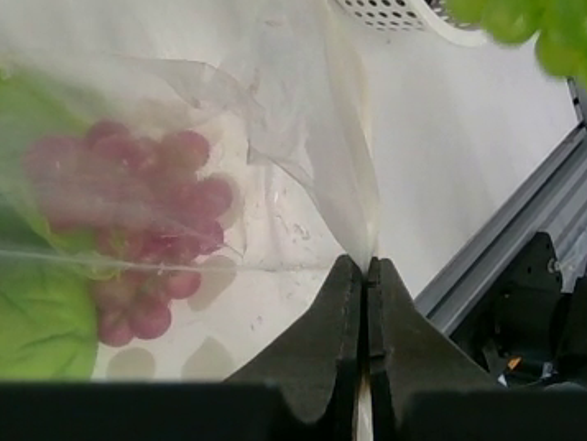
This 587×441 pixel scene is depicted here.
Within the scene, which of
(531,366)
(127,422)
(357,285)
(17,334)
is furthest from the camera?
(531,366)

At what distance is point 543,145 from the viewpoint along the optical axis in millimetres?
623

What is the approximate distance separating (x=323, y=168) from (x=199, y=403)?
0.366 ft

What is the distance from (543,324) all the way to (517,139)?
0.184 m

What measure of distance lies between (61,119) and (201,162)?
2.53 inches

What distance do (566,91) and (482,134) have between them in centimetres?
16.6

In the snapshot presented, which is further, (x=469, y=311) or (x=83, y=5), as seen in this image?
(x=469, y=311)

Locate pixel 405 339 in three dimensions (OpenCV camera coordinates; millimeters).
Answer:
(16, 17, 92)

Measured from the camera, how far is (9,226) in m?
0.287

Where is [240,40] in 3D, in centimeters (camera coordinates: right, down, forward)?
(-3.2, -11.0, 39.3)

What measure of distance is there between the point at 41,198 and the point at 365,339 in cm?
22.4

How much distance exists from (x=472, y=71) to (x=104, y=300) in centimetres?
38.2

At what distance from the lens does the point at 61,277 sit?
11.24 inches

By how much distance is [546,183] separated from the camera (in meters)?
0.630

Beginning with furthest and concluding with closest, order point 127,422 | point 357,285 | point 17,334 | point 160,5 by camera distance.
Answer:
point 160,5
point 17,334
point 357,285
point 127,422

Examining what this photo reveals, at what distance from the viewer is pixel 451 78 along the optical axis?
0.526 m

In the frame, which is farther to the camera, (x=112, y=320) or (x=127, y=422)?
(x=112, y=320)

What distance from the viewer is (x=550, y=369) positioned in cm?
55.2

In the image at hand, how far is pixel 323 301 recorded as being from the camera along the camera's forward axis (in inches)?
4.34

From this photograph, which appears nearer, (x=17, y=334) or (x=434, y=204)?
(x=17, y=334)

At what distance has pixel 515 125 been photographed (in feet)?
1.939

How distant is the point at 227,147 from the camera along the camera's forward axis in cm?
31.3

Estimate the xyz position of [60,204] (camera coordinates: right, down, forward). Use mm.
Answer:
(-98, -7, 286)
